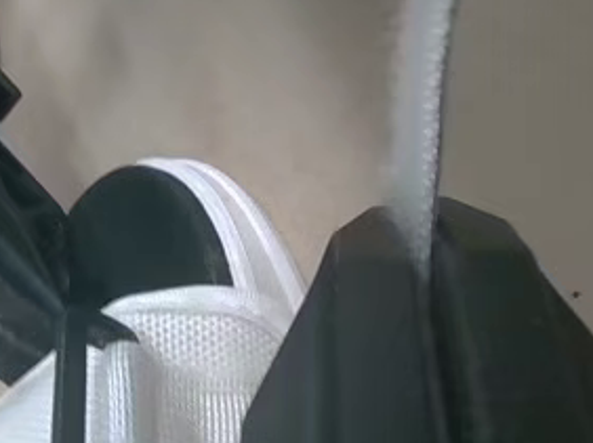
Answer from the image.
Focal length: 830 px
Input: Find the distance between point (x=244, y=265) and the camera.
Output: 16.1 cm
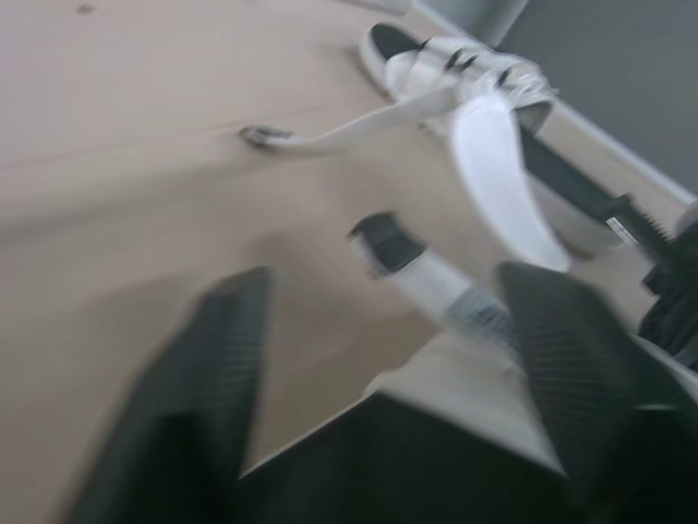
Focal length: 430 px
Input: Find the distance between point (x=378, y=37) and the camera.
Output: 36.4 cm
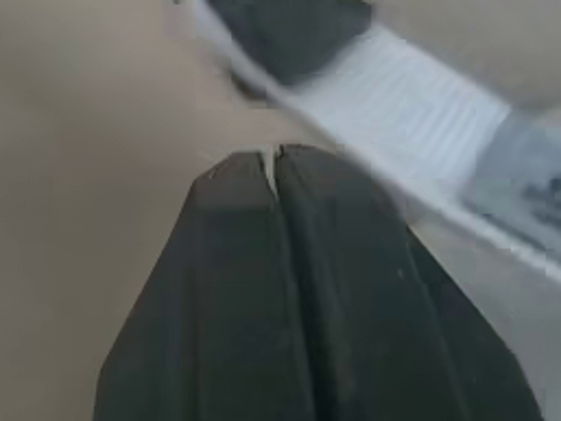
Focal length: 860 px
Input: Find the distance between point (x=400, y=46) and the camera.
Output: 11.0 cm
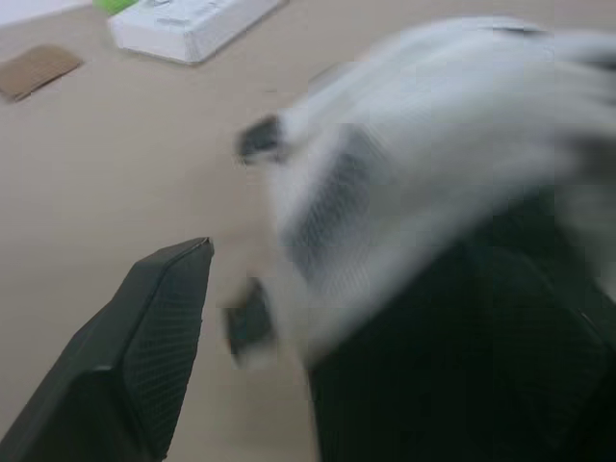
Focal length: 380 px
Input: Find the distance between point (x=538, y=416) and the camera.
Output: 7.1 cm
